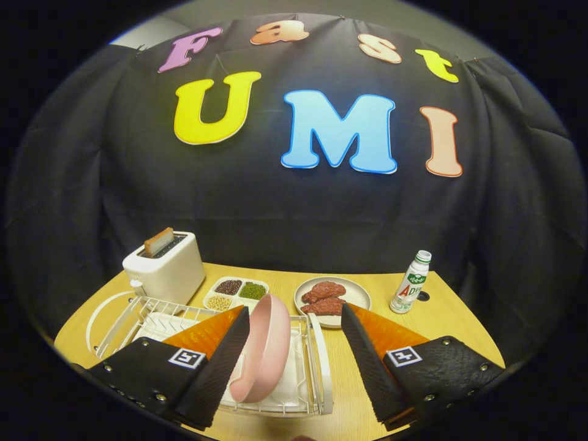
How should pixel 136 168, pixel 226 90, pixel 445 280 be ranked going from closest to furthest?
pixel 226 90 → pixel 136 168 → pixel 445 280

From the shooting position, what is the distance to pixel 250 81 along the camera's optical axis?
50.6cm

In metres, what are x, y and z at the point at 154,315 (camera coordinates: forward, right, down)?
(0.344, -0.342, 0.256)

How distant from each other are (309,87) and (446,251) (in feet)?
2.820

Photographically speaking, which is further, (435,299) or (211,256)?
(211,256)

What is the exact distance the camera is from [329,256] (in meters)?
0.667

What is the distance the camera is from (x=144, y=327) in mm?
301

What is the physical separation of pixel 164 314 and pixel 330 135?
2.368 ft

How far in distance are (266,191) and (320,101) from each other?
14.89 inches

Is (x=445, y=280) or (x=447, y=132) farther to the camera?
(x=445, y=280)

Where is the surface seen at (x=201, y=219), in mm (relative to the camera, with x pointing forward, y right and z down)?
(648, -321, -6)

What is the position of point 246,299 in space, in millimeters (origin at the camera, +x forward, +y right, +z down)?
(471, -124, 231)

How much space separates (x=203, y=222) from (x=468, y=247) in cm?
108.9

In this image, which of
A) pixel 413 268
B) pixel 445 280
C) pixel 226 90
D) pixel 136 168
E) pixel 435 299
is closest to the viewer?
pixel 413 268

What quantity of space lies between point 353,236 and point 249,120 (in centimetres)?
54.6

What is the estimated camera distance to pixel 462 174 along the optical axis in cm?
53.5

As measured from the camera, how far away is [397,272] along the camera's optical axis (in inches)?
26.33

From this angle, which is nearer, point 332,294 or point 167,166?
point 332,294

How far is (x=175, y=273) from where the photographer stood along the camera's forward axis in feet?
1.332

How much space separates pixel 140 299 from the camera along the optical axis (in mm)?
329

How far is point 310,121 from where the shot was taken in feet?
1.788

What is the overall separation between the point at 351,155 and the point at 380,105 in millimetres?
239

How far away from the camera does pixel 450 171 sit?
538 millimetres
